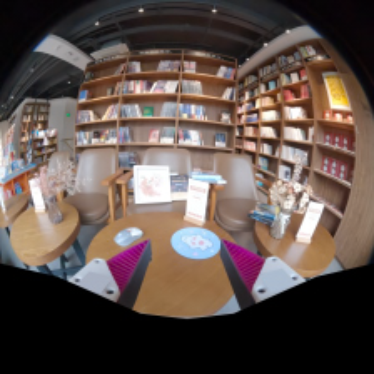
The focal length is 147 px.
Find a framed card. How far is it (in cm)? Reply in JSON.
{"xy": [152, 184], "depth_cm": 109.3}
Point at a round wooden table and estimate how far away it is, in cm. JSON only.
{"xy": [167, 281], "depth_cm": 36.9}
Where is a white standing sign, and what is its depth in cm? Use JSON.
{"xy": [197, 201], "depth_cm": 67.6}
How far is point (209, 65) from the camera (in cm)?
179.6
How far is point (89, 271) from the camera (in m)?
0.073
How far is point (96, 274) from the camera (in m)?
0.072
